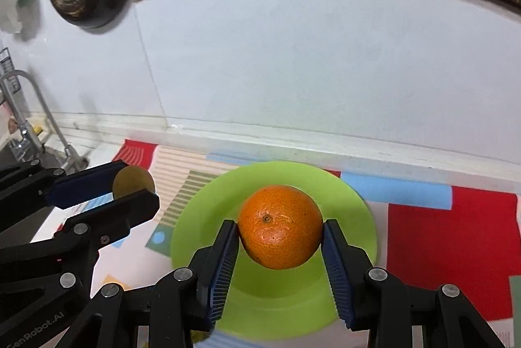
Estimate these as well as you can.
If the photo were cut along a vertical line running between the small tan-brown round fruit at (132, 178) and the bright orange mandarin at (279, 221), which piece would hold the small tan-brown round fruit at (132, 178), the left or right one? Left.
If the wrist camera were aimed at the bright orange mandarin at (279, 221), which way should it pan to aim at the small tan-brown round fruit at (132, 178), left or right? Left.
